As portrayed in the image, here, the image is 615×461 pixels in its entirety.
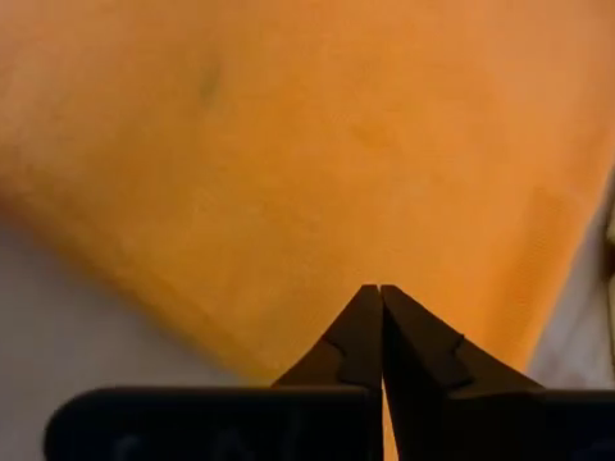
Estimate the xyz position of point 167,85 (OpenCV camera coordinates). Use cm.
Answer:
(-3.2, -3.3, 9.7)

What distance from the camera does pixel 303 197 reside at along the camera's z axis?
118mm

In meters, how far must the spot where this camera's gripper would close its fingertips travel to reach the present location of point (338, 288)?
0.021

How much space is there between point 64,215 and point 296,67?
0.068m

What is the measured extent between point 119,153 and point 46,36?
0.025 meters

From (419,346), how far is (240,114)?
7.2cm

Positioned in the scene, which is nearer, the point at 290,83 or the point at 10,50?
the point at 10,50

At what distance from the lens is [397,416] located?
0.262 feet

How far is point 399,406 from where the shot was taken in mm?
78

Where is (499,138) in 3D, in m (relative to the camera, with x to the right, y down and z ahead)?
(0.083, -0.040, 0.173)

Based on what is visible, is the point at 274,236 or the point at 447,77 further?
the point at 447,77

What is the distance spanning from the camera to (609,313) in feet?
0.879

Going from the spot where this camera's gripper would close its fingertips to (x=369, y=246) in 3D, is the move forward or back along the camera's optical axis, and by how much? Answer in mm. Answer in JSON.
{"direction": "forward", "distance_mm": 25}

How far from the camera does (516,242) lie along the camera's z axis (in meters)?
0.185

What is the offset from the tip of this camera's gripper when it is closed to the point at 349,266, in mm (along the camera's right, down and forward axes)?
(-7, -9, 20)

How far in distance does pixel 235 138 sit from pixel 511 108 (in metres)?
0.134

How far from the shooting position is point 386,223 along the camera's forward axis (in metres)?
0.137

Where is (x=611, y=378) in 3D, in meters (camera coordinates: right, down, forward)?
(0.222, 0.108, 0.281)

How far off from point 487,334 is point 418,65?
115 millimetres

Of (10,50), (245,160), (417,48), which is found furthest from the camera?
(417,48)

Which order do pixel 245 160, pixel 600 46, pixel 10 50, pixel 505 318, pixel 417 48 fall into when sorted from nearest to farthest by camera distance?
1. pixel 10 50
2. pixel 245 160
3. pixel 417 48
4. pixel 505 318
5. pixel 600 46

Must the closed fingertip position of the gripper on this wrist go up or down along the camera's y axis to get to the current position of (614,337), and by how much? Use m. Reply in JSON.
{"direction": "down", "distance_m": 0.055}

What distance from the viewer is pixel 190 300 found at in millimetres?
102

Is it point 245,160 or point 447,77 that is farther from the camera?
point 447,77

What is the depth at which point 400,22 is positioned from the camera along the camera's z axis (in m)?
0.137

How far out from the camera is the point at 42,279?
87mm
